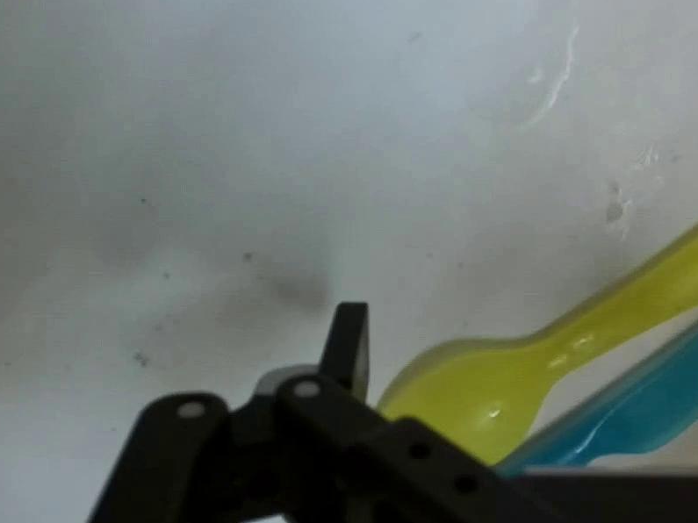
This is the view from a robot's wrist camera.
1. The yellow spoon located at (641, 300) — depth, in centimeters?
17.8 cm
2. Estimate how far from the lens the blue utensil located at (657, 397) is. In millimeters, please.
182 mm
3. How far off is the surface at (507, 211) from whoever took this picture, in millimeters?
175 mm
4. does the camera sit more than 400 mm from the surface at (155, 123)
no
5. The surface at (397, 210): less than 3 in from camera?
no
